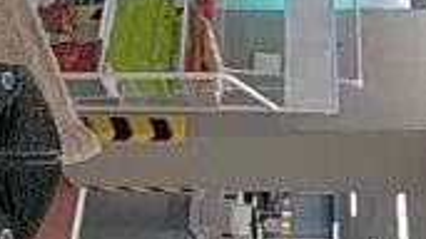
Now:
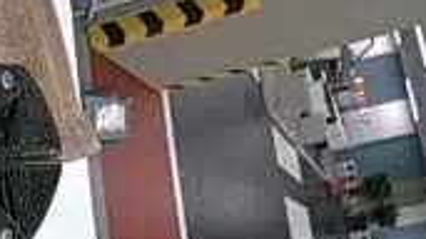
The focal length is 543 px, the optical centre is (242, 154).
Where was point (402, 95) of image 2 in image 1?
[327, 236]
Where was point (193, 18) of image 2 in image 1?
[121, 135]
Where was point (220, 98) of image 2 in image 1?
[141, 203]
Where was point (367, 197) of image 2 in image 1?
out of view
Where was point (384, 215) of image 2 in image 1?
out of view
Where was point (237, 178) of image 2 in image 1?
out of view
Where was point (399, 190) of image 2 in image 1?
out of view
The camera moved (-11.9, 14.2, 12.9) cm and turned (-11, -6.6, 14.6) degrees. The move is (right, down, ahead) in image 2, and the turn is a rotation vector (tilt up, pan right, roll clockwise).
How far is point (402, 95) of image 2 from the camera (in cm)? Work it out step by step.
Same point in image 1: (327, 236)
Lens distortion: small
With the camera's turn undone = (327, 236) rotated by (11, 6.6, -14.6) degrees = (396, 100)
Shift in x = 396 - 402 = -6 px, too small to triangulate
Estimated depth ≈ 1167.3 cm
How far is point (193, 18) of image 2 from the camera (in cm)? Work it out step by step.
Same point in image 1: (121, 135)
Lens distortion: small
With the camera's turn undone = (121, 135) rotated by (11, 6.6, -14.6) degrees = (169, 55)
Shift in y = 55 - 18 = 37 px
Pixels from centre = 55 - 154 = -99 px
Depth = (focal length × move down - pixels from centre × move ahead) / shift = (543 × 14.2 - (-99) × 12.9) / 37 = (7710.6 - (-1277.1)) / 37 = 8987.7 / 37 = 242.9 cm
